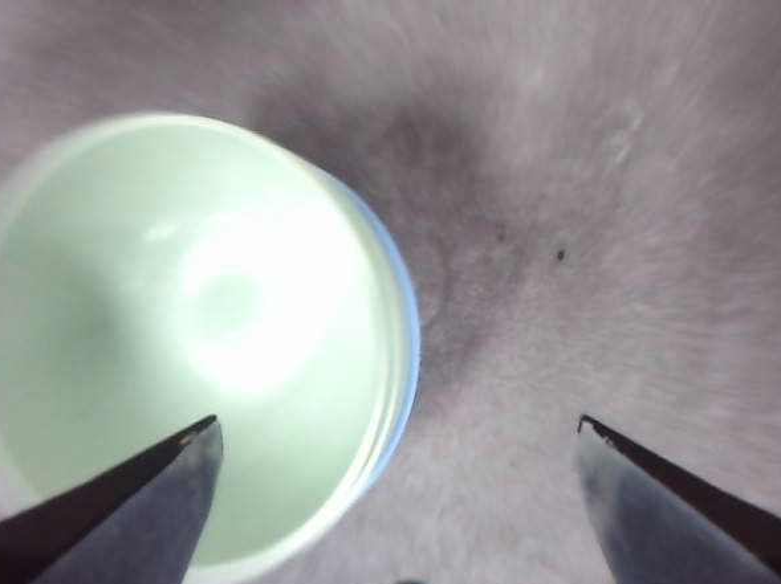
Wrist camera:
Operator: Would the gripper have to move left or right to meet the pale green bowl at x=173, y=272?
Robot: Left
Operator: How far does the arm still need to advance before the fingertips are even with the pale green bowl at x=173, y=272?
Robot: 5 in
